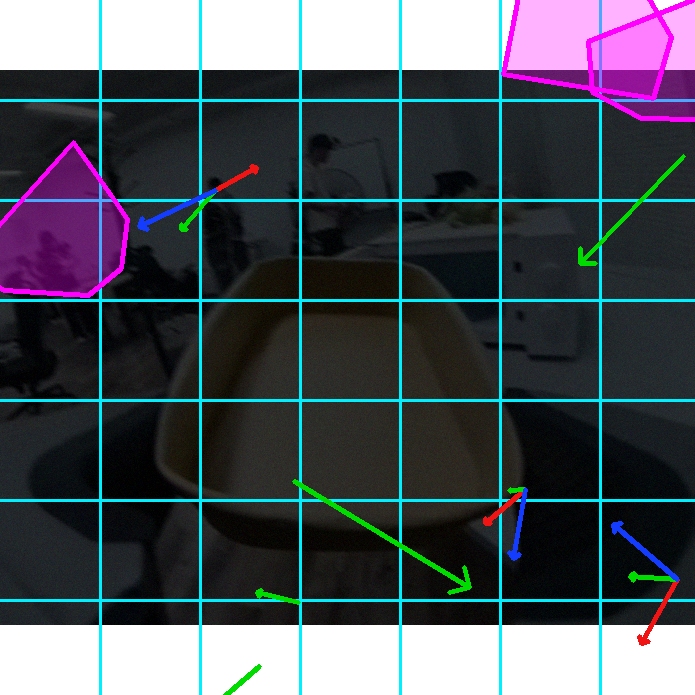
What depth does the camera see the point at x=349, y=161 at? 3.90m
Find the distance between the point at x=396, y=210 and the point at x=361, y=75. 2.11m
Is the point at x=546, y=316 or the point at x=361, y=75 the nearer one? The point at x=546, y=316
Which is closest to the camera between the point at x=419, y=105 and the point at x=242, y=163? The point at x=419, y=105
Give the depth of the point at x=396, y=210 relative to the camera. 4.23m
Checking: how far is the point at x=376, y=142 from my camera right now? 3.71m
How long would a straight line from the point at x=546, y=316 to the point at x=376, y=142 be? 4.21m
